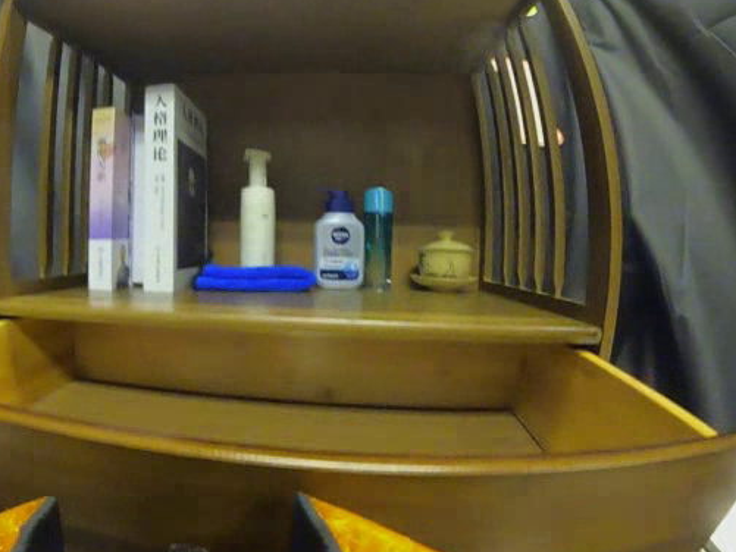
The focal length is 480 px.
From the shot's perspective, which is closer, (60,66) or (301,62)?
(60,66)

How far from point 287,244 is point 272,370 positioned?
289mm

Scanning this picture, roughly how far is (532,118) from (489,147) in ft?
0.567

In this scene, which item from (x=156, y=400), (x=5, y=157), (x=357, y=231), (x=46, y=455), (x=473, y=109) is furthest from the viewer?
(x=473, y=109)

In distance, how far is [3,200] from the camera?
347 mm

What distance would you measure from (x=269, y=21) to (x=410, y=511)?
592 millimetres

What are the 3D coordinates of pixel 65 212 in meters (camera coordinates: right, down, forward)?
(-0.345, -0.095, 0.478)

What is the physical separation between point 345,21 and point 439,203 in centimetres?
32.4

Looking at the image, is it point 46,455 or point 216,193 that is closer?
point 46,455

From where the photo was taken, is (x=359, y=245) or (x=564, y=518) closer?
(x=564, y=518)

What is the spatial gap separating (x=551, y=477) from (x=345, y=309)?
29.7 cm

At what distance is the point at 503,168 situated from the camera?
623 millimetres

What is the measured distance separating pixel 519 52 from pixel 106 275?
58.5cm

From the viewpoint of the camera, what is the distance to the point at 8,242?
0.357 meters

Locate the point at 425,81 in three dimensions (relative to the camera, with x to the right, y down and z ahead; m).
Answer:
(0.116, -0.347, 0.713)

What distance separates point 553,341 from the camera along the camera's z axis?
38.2 centimetres

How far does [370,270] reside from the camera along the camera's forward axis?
0.624 m

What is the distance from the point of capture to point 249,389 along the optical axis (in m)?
0.461

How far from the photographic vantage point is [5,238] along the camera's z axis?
1.155 ft

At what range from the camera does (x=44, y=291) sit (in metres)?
0.429

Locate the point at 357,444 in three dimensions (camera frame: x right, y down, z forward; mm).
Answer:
(-1, 154, 373)

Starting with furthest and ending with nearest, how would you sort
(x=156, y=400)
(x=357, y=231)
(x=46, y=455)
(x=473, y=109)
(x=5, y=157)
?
(x=473, y=109) > (x=357, y=231) > (x=156, y=400) > (x=5, y=157) > (x=46, y=455)

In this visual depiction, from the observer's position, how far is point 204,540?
0.489ft
